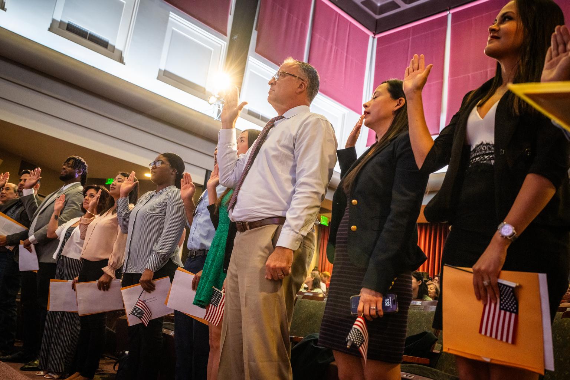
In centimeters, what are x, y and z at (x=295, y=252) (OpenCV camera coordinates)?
(4, 26, 188)

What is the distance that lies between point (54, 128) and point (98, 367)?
11.9 feet

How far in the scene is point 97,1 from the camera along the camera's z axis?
6742 mm

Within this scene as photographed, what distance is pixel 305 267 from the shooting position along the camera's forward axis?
1.91 meters

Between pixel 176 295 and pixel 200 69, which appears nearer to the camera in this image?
pixel 176 295

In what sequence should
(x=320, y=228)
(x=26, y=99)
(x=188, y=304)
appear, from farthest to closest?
1. (x=320, y=228)
2. (x=26, y=99)
3. (x=188, y=304)

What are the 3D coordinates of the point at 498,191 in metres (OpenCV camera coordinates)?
(0.55, 0.00, 1.19)

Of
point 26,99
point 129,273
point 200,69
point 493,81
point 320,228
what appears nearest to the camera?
point 493,81

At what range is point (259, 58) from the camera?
8555 mm

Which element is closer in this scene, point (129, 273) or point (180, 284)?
point (180, 284)

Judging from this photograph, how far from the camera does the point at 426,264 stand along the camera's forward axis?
1223 centimetres

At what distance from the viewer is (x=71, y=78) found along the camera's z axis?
20.2 feet

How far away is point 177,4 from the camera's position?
7414 mm

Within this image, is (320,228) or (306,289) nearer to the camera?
(306,289)

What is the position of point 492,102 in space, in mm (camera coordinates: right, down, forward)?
(618, -259, 1368)

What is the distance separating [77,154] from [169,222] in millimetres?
4939

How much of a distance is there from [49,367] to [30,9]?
4.78 meters

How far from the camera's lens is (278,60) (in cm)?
867

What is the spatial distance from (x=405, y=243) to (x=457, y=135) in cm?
38

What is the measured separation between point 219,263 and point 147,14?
19.6 feet

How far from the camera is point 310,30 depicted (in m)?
9.26

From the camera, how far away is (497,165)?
121 centimetres

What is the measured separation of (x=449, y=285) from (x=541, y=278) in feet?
0.71
